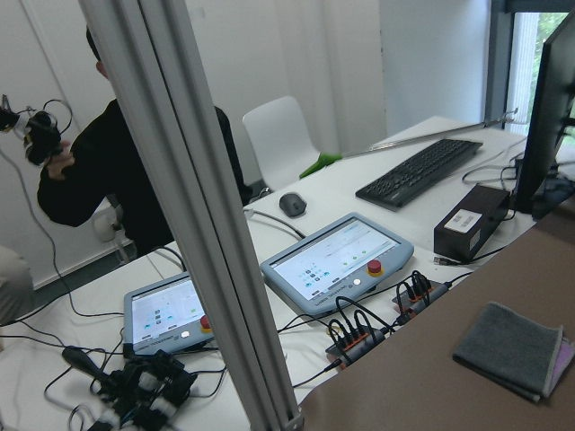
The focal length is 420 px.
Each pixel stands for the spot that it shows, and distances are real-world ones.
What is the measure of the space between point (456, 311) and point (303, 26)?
191.1cm

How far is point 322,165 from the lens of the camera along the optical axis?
1.409m

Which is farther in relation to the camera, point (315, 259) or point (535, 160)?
point (315, 259)

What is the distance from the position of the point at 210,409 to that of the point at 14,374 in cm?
45.4

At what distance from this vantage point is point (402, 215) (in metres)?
1.089

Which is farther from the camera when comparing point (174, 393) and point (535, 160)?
point (535, 160)

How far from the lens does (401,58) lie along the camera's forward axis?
2.074m

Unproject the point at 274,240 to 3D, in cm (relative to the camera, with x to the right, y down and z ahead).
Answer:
(-3.6, 5.9, 110.3)

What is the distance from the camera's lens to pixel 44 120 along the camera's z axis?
0.921 metres

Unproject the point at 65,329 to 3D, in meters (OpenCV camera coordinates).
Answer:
(-0.506, 0.255, 0.948)

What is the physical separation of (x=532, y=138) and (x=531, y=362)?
14.99 inches

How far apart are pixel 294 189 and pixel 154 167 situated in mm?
977

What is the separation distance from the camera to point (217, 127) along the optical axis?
0.350m

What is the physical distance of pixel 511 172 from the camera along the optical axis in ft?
3.705

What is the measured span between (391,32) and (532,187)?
1.423 meters

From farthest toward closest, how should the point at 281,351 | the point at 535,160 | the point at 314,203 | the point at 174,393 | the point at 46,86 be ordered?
the point at 46,86 → the point at 314,203 → the point at 535,160 → the point at 174,393 → the point at 281,351

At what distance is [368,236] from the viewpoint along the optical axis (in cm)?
98.9

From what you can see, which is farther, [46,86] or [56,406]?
[46,86]

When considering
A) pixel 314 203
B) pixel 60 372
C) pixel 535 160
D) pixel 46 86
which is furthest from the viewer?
pixel 46 86

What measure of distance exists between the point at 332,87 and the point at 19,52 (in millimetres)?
1536

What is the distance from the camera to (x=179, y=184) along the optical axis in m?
0.349

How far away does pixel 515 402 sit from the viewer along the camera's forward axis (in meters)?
0.531

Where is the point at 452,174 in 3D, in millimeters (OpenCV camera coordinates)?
(479, -127, 1218)
